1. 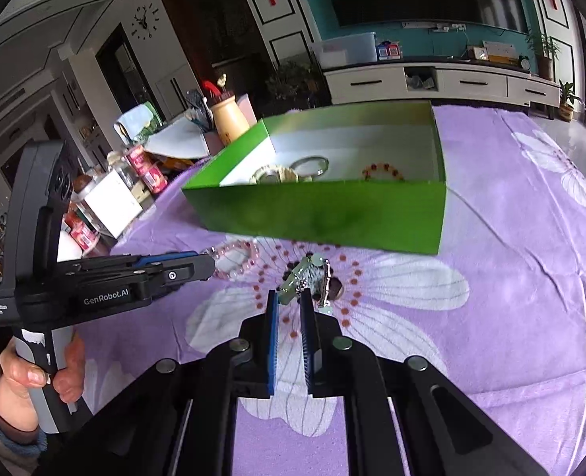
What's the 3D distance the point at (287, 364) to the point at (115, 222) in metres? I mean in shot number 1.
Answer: 0.485 m
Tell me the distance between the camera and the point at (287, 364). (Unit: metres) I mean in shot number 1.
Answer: 0.163 m
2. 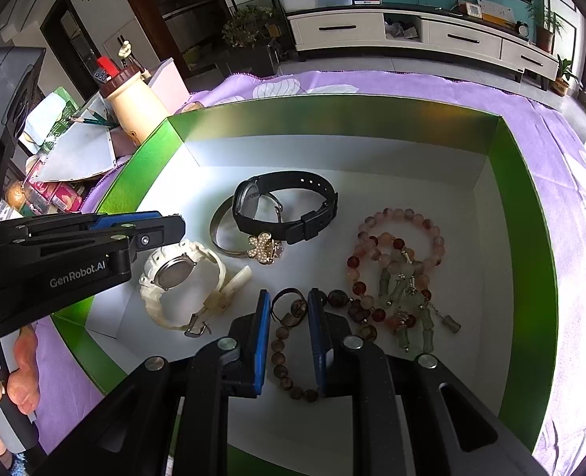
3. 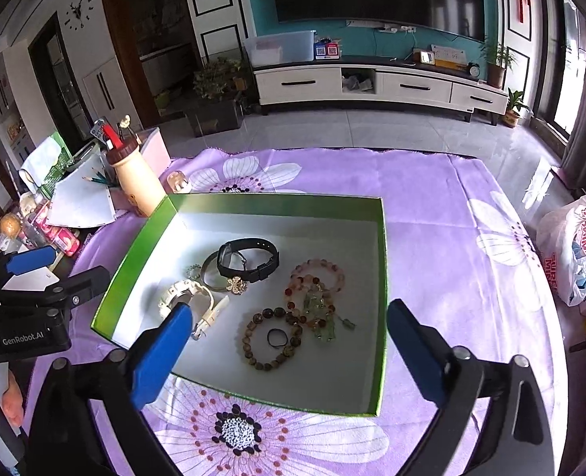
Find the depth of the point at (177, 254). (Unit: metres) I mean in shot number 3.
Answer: 0.321 m
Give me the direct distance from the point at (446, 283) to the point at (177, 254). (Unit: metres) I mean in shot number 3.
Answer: 0.356 m
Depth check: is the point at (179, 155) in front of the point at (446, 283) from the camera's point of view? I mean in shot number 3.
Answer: nope
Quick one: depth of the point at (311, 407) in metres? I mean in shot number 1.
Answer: 0.134 m
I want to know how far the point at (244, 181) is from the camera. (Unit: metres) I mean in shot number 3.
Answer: 0.404 m
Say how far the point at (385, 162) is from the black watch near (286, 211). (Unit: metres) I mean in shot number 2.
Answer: 0.086 m
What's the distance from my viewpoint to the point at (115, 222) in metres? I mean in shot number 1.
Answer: 0.432 m
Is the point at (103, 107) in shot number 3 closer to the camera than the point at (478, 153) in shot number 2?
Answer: nope
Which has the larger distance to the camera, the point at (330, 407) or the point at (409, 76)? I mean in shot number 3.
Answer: the point at (409, 76)
